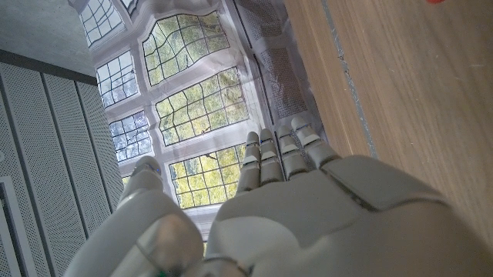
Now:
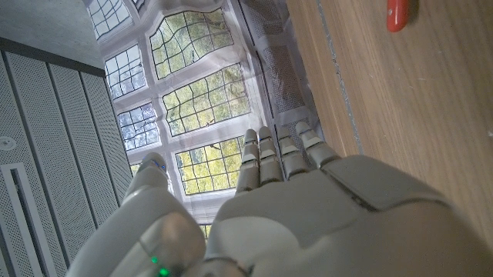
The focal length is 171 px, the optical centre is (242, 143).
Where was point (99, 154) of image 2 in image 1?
[94, 165]
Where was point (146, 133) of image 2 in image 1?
[139, 143]
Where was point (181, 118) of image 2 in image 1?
[175, 126]
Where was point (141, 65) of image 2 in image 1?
[133, 71]
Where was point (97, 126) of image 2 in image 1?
[92, 136]
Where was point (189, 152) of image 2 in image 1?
[184, 163]
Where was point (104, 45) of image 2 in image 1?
[96, 52]
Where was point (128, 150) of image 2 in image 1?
[119, 161]
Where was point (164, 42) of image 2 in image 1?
[157, 47]
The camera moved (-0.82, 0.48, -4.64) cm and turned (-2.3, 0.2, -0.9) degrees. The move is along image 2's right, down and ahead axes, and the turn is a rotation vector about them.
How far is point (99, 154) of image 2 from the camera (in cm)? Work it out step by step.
Same point in image 1: (94, 165)
Lens distortion: small
Corrected for the turn = (94, 165) rotated by (2.3, -0.2, 0.9) degrees = (93, 156)
Disparity in x = 93 - 99 = -6 px, too small to triangulate
Depth ≈ 135.8 cm
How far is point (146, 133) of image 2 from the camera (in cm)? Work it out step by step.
Same point in image 1: (139, 143)
Lens distortion: small
Corrected for the turn = (139, 143) rotated by (2.3, -0.2, 0.9) degrees = (138, 134)
Disparity in x = 138 - 146 = -8 px, too small to triangulate
Depth ≈ 73.6 cm
